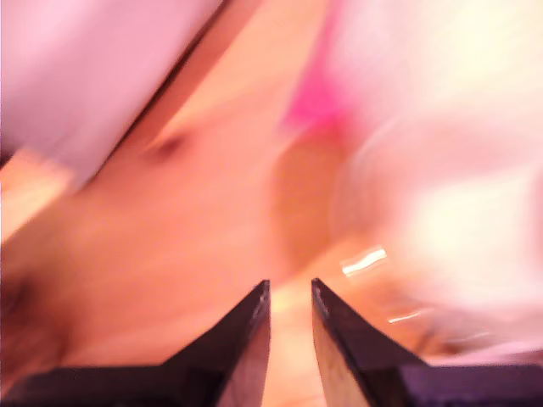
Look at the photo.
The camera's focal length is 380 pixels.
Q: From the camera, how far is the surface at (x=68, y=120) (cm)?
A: It's roughly 25.8 cm from the lens.
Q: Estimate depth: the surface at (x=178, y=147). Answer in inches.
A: Its depth is about 11.5 in.
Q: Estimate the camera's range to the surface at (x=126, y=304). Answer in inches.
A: It's about 10.2 in away.
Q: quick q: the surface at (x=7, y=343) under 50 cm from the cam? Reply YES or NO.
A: YES
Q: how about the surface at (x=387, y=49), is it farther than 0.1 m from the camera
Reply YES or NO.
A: YES
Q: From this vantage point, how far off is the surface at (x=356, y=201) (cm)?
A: I'd estimate 24.1 cm.
